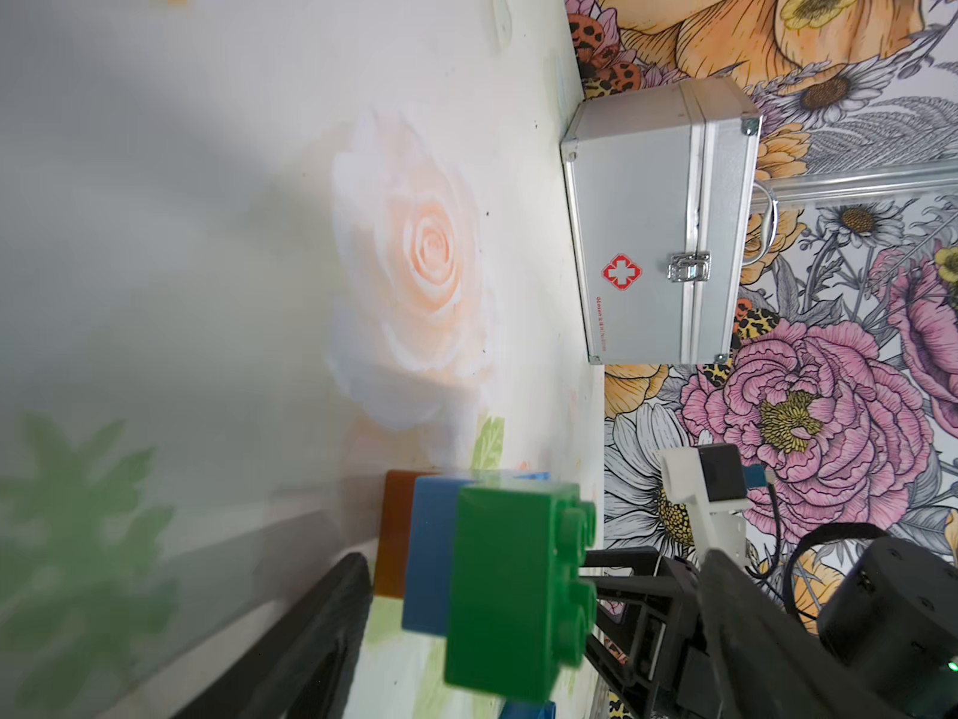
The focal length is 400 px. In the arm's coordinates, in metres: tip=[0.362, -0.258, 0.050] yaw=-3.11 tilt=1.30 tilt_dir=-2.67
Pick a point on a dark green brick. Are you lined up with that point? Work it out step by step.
Dark green brick: at (511, 585)
Going straight down, the gripper lands at: (383, 547)
Error right in the image: about -0.027 m (as if seen from straight overhead; perspective puts the point's pixel right of the landing spot)
Error up in the image: about 0.014 m (as if seen from straight overhead; perspective puts the point's pixel below the landing spot)
Image right, in the arm's axes = (cos(yaw), sin(yaw)) = (cos(-3.11), sin(-3.11)) = (-1.000, -0.032)
Image up, in the arm's axes = (-sin(yaw), cos(yaw)) = (0.032, -1.000)
Move = error right * image right + error up * image up = -0.027 * (-1.000, -0.032) + 0.014 * (0.032, -1.000) = (0.027, -0.013) m
Target = tip + move = (0.362, -0.258) + (0.027, -0.013) = (0.389, -0.271) m
Distance to move = sqrt(0.027^2 + (-0.013)^2) = 0.030 m
Lined up (within 0.02 m)? 0.030 >= 0.02, so no
